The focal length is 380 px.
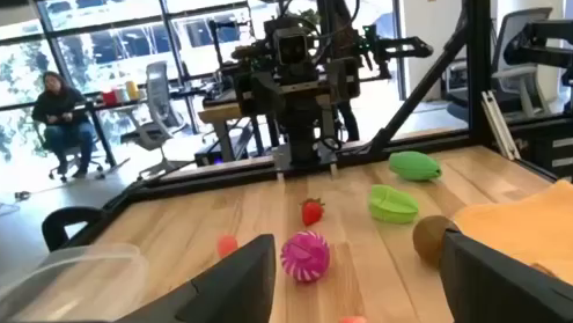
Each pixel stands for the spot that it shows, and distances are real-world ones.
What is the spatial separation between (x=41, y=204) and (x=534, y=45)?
4.47 metres

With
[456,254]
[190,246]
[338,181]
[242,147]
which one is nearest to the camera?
[456,254]

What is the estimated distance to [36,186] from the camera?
4485 mm

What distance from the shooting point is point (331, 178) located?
0.71 meters

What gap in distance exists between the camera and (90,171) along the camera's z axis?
4440 millimetres

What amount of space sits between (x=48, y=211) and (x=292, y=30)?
3995 mm

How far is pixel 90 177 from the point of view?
457.2 centimetres

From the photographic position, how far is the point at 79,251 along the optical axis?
0.48 metres

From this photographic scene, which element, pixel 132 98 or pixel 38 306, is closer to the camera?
pixel 38 306

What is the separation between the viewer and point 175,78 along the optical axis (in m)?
4.27

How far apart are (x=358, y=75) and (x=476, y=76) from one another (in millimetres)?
308

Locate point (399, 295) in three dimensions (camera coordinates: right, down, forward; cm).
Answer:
(11.2, 13.3, 35.5)

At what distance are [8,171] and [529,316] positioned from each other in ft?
18.41

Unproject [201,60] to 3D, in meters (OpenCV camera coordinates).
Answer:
(-0.909, -1.094, 4.260)

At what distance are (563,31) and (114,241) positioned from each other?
0.95m

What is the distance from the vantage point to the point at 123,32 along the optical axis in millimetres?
4287

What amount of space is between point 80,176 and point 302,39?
457.7 cm

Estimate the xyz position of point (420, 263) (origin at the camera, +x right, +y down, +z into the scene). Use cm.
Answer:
(14.9, 11.3, 39.8)

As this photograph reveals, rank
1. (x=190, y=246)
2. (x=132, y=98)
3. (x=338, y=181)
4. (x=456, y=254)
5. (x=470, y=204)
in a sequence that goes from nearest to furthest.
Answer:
(x=456, y=254), (x=470, y=204), (x=190, y=246), (x=338, y=181), (x=132, y=98)

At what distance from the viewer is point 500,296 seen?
6.9 centimetres

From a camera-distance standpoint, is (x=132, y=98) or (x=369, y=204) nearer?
(x=369, y=204)

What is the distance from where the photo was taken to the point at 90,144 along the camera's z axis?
14.133 ft

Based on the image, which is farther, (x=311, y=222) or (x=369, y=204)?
(x=311, y=222)
